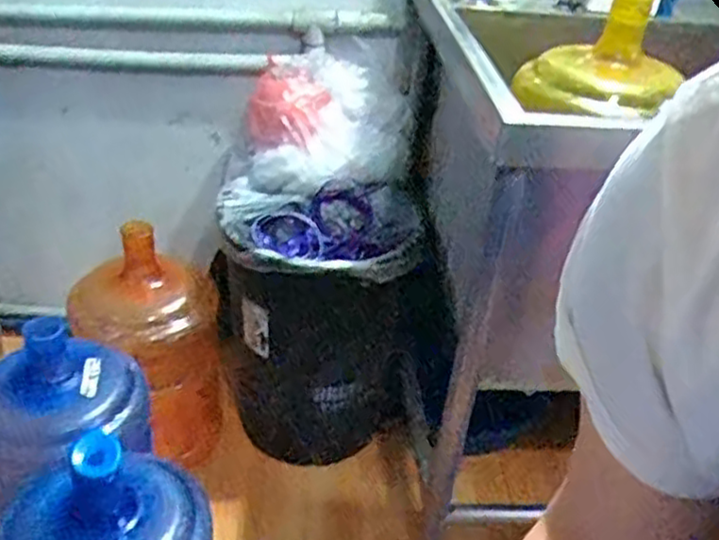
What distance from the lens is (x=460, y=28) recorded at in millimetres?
994

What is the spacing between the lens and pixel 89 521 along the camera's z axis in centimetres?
84.8

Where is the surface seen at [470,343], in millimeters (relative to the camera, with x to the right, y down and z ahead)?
(138, 91, 913)

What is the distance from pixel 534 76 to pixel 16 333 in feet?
4.256

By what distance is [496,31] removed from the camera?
1.259m

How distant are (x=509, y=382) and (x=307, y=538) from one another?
546mm

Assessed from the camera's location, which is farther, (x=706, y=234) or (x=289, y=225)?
(x=289, y=225)

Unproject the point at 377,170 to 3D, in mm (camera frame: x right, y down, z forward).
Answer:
(33, -177, 1307)

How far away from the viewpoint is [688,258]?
250 mm

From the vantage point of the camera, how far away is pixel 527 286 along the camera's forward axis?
927 mm

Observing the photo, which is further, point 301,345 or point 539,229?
point 301,345

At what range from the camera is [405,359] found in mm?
1327

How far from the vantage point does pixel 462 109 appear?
130.8 centimetres

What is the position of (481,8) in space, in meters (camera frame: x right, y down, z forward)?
(0.205, -0.440, 1.233)

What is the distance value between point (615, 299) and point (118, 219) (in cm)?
156.5

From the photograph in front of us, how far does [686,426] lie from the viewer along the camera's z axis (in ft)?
0.918

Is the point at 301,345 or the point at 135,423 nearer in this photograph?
the point at 135,423

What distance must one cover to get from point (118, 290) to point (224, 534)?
1.554ft

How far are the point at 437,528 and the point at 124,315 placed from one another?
1.986ft

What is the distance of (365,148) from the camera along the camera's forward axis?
1297 mm

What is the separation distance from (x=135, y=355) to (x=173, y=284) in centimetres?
13.3

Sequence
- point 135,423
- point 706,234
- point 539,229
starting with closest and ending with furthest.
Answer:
point 706,234
point 539,229
point 135,423

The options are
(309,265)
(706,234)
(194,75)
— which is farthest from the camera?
(194,75)
